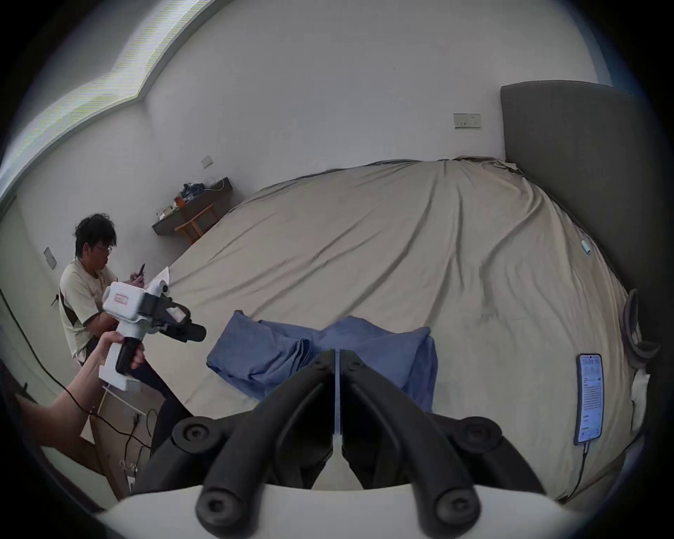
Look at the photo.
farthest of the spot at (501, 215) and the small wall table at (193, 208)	small wall table at (193, 208)
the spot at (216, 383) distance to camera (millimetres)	328
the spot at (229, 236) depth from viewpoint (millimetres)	935
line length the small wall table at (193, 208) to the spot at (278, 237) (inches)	47.1
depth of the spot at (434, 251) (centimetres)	44.7
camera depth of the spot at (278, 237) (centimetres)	72.7
